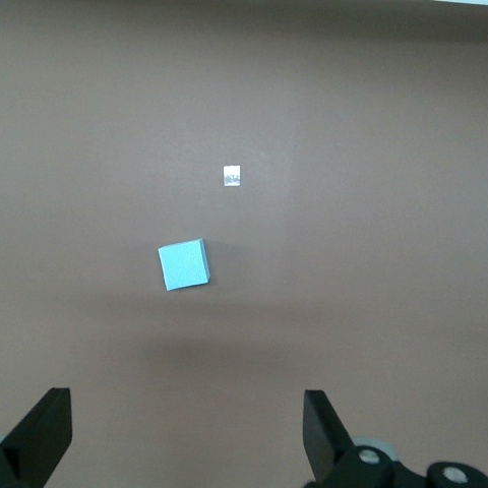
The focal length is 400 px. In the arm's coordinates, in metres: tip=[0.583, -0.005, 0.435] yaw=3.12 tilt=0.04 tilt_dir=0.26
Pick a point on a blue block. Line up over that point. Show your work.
Blue block: at (184, 263)
Going straight down, the gripper lands at: (218, 260)
Gap right in the picture ≈ -0.045 m
Gap up in the picture ≈ 0.004 m
Picture right, in the arm's axes = (cos(yaw), sin(yaw)) = (cos(3.12), sin(3.12)) = (-1.000, 0.022)
Picture up, in the arm's axes = (-sin(yaw), cos(yaw)) = (-0.022, -1.000)
Move = gap right * picture right + gap up * picture up = -0.045 * (-1.000, 0.022) + 0.004 * (-0.022, -1.000) = (0.045, -0.005) m
Target = tip + move = (0.583, -0.005) + (0.045, -0.005) = (0.628, -0.010) m
Distance to move = sqrt(0.045^2 + (-0.005)^2) = 0.045 m
Lined up before moving (within 0.02 m)? 0.045 >= 0.02, so no
